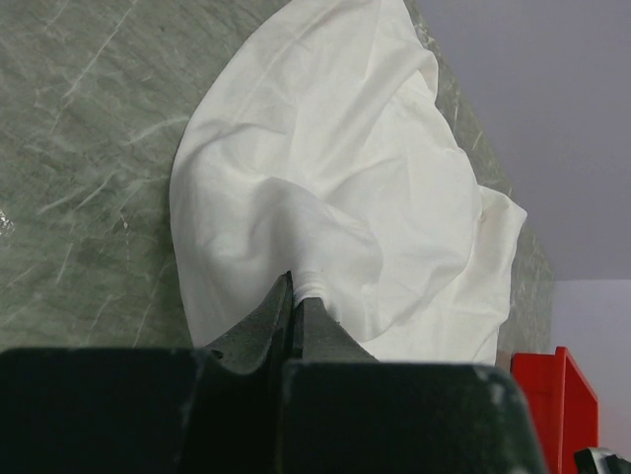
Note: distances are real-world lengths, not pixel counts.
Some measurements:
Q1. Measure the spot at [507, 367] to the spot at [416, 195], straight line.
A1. 38.6 centimeters

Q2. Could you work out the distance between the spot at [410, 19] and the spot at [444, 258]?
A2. 29.7 centimeters

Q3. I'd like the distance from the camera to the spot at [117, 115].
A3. 20.7 centimeters

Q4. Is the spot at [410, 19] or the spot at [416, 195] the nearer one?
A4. the spot at [416, 195]

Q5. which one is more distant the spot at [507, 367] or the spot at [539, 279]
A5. the spot at [539, 279]

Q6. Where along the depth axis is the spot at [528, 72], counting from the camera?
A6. 51.8 centimeters

